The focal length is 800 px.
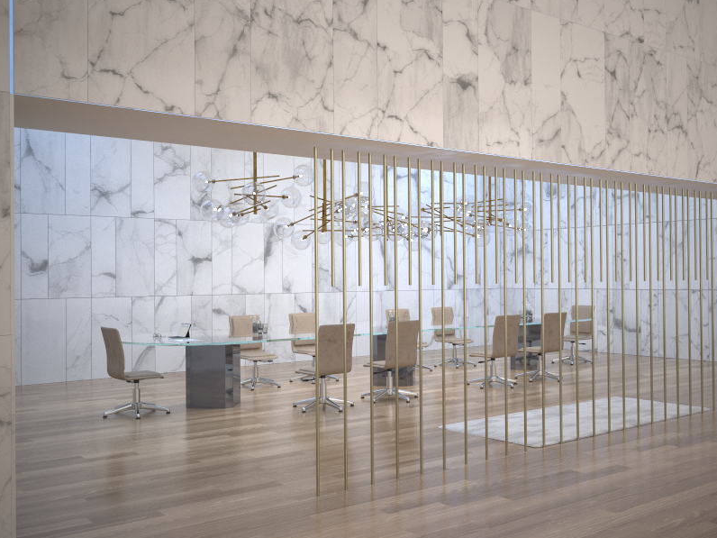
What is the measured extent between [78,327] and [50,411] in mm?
3013

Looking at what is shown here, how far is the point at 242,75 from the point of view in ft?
16.4

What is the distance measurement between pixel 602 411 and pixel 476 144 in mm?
4000

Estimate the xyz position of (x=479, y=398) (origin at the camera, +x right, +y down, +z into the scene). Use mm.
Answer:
(1513, 1619, 9903)

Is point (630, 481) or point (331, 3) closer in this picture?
point (331, 3)

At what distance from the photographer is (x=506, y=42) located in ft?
21.1

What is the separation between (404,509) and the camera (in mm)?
5246

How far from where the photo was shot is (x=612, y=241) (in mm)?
15355

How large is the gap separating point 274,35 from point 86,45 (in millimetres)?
1204

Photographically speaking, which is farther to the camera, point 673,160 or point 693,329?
point 693,329

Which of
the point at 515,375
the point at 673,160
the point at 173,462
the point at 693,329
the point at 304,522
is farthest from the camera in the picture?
the point at 693,329

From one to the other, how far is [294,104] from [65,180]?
807cm

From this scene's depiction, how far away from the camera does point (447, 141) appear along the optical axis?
237 inches

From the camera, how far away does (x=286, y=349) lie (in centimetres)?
1447

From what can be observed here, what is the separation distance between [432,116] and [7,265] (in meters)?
3.13

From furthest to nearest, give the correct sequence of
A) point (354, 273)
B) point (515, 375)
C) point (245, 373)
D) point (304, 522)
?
point (354, 273) → point (245, 373) → point (515, 375) → point (304, 522)

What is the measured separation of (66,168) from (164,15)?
8.21 m

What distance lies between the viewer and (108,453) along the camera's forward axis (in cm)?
713

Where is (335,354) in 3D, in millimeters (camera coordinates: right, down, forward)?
(-261, 984, 9202)

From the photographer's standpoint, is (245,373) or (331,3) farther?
(245,373)

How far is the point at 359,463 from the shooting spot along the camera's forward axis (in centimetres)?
657

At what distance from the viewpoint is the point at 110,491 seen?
5863 mm

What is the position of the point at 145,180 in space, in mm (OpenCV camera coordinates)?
(-3398, -1411, 12965)
